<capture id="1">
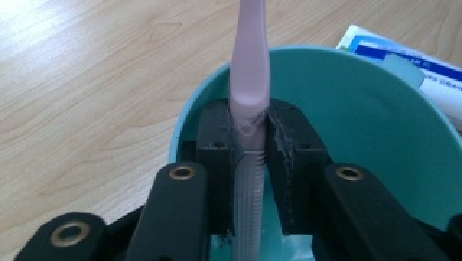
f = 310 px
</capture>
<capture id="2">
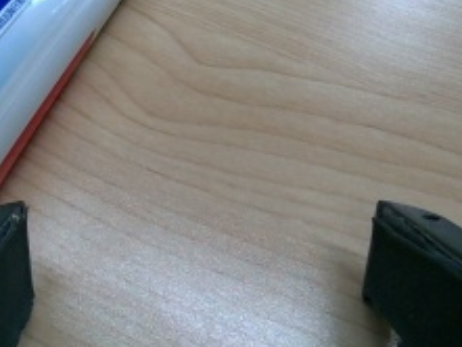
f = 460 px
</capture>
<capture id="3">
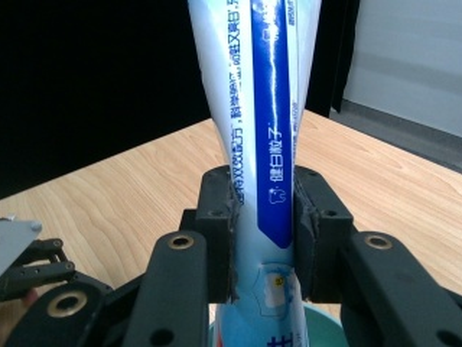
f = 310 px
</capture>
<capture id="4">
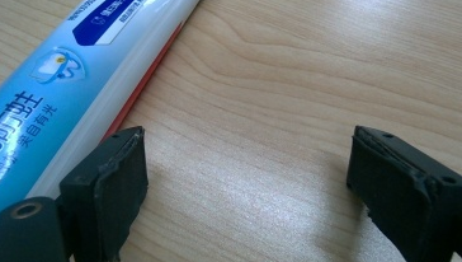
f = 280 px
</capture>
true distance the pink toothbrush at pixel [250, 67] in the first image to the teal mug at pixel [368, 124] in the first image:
1.7 inches
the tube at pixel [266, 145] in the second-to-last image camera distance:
3.2 inches
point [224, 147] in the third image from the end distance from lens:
5.0 inches
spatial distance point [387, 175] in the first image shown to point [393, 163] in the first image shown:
0.2 inches
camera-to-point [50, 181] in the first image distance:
6.9 inches
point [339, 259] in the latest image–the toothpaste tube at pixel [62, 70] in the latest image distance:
4.4 inches
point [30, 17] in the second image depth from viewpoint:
4.3 inches
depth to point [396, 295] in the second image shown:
3.3 inches
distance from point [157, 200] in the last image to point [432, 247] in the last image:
3.3 inches
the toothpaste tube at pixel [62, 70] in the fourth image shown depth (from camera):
3.5 inches
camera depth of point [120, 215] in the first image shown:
6.7 inches
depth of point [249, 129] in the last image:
4.6 inches
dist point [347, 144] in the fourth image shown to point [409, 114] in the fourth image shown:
1.3 inches
